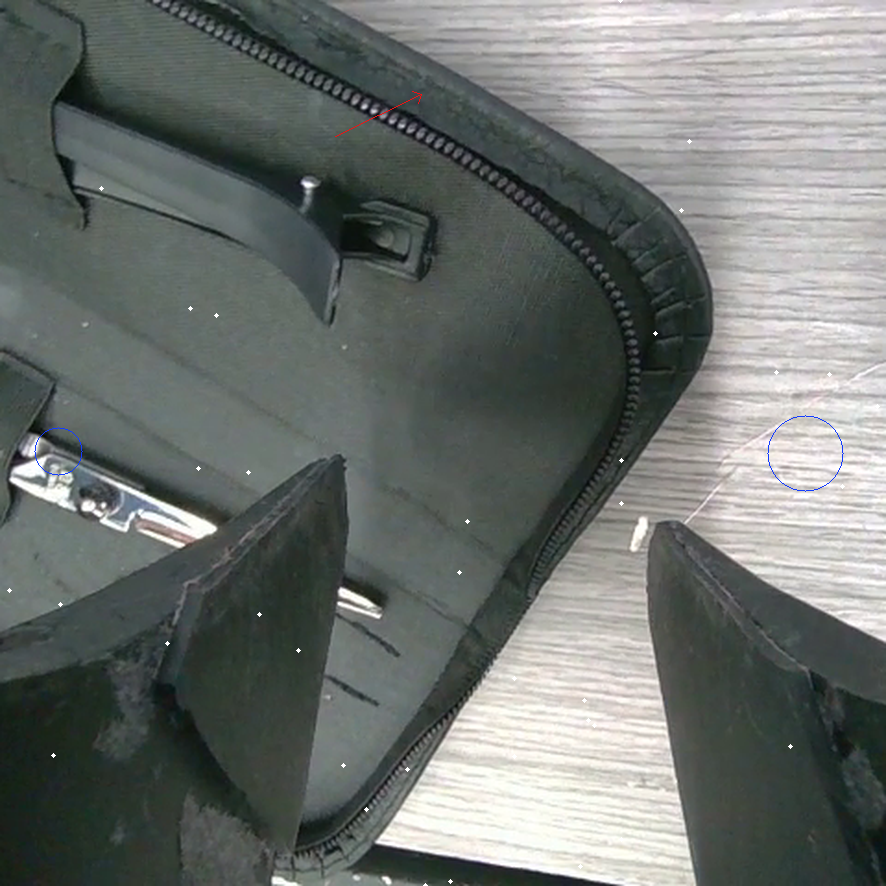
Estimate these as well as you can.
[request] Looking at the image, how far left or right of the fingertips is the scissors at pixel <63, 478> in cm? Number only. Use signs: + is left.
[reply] +10.2
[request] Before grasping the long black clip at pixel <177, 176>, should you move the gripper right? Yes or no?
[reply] No.
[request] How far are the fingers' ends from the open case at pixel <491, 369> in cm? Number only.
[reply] 3.5
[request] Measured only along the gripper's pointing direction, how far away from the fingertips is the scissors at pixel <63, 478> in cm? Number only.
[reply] 3.2
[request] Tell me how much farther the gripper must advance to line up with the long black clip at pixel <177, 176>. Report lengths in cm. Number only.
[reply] 4.7
